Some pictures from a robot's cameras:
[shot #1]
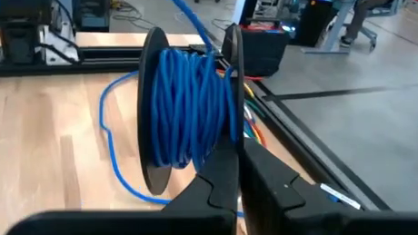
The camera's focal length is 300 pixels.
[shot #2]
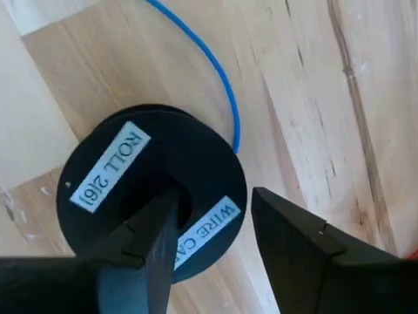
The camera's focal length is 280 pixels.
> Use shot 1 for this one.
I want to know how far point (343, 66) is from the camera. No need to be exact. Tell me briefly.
Measured from the camera, point (343, 66) is 2.9m away.
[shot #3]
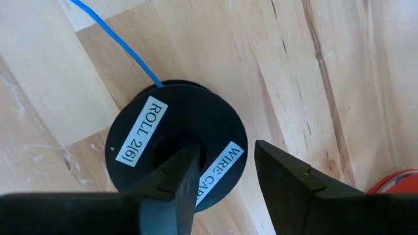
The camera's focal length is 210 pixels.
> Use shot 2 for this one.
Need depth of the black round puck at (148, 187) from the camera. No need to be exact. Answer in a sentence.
The distance from the camera to the black round puck at (148, 187) comes out to 0.1m.
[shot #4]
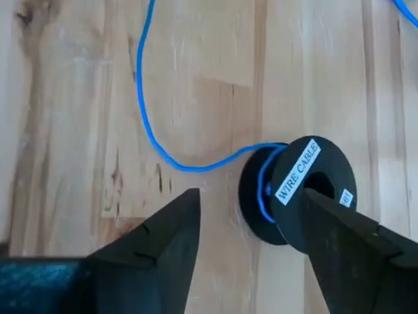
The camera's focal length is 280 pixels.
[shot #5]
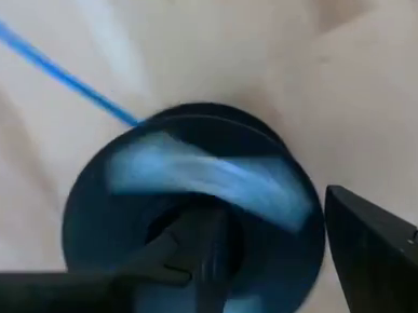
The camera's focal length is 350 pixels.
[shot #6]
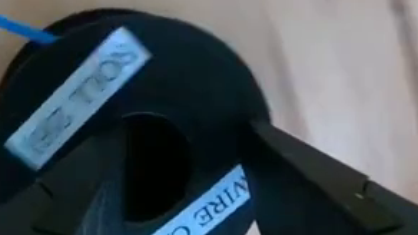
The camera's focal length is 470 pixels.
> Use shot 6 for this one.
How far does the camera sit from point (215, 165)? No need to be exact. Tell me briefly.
The camera sees point (215, 165) at a depth of 0.1m.
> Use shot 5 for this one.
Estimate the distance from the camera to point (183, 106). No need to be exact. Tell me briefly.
The z-distance from the camera to point (183, 106) is 0.1m.
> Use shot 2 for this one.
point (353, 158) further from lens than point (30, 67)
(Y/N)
Y
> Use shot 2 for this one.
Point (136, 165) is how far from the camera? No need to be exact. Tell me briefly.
Measured from the camera, point (136, 165) is 0.1m away.
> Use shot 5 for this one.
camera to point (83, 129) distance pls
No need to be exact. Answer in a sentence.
Seen from the camera, point (83, 129) lies at a depth of 0.1m.
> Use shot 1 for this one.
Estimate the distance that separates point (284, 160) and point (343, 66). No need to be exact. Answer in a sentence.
The vector from point (284, 160) to point (343, 66) has a length of 2.8m.
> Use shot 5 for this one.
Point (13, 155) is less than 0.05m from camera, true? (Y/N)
N
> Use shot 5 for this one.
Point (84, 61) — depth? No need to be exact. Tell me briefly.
The picture puts point (84, 61) at a depth of 0.1m.
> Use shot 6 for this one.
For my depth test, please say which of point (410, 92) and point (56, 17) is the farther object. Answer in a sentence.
Of point (410, 92) and point (56, 17), the one with the larger depth is point (410, 92).
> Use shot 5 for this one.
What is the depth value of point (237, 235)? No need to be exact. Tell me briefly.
The distance from the camera to point (237, 235) is 0.1m.
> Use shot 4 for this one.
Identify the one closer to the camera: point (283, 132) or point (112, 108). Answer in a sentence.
In the comparison between point (283, 132) and point (112, 108), the closer to the camera is point (112, 108).
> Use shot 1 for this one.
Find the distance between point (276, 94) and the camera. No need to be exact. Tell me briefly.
The estimated depth of point (276, 94) from the camera is 2.2m.
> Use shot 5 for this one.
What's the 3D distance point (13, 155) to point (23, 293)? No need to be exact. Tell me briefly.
A string stretched from point (13, 155) to point (23, 293) would measure 0.1m.
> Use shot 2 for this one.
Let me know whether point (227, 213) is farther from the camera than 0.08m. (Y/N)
Y
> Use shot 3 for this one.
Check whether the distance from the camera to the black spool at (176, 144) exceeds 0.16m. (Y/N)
N
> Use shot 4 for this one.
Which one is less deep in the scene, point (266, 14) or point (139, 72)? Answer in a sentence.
The nearer to the camera, of point (266, 14) and point (139, 72), is point (139, 72).
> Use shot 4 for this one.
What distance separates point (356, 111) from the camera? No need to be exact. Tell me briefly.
The depth at point (356, 111) is 0.2m.
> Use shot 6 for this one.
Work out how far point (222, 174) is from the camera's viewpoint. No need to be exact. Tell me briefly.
The picture puts point (222, 174) at a depth of 0.1m.
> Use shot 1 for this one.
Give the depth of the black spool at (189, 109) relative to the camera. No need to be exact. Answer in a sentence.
In camera coordinates, the black spool at (189, 109) has a depth of 0.1m.
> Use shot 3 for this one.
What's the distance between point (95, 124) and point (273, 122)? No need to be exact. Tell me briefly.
Between point (95, 124) and point (273, 122), the distance is 0.1m.
